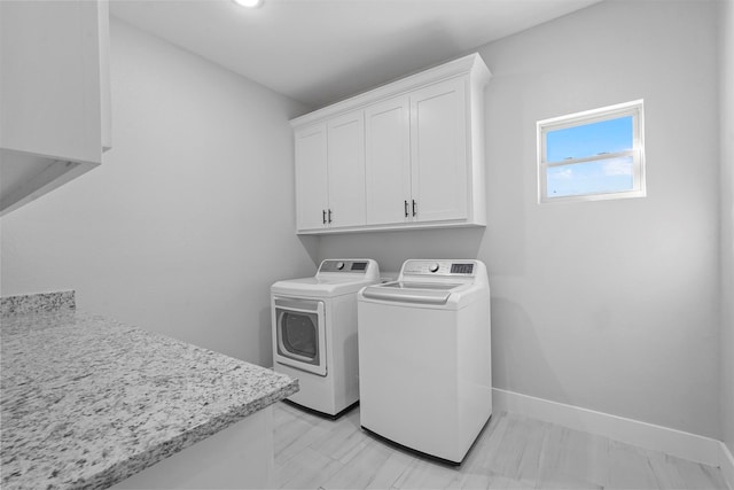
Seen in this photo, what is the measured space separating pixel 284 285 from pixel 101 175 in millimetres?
1317

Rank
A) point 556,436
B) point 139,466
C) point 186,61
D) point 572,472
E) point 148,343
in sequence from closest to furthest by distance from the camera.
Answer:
point 139,466
point 148,343
point 572,472
point 556,436
point 186,61

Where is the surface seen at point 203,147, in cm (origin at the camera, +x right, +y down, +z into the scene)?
(-123, -73, 236)

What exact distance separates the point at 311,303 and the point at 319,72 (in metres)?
1.89

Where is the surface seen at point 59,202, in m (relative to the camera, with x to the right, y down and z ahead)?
(-1.68, -0.23, 1.71)

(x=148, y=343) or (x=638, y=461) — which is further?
(x=638, y=461)

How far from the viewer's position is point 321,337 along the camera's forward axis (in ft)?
7.18

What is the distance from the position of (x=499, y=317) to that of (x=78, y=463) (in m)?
2.30

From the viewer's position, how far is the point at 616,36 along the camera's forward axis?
1854mm

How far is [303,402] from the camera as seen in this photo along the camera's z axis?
2.29m

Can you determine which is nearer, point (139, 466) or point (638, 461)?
point (139, 466)

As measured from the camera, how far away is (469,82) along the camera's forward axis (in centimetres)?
203

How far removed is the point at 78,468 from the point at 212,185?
7.58 ft

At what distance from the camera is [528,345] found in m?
2.15

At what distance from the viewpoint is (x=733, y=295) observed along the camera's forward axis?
144 cm

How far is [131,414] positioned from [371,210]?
2.10 metres

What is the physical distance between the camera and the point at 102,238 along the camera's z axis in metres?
1.87

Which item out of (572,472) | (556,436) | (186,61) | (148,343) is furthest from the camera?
(186,61)

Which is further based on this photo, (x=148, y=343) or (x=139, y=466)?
(x=148, y=343)

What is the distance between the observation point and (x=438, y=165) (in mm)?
2152

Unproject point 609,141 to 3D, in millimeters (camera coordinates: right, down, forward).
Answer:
(1519, -646, 1965)

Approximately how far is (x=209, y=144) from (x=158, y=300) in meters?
1.19

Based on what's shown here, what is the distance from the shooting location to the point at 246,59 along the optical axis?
239cm
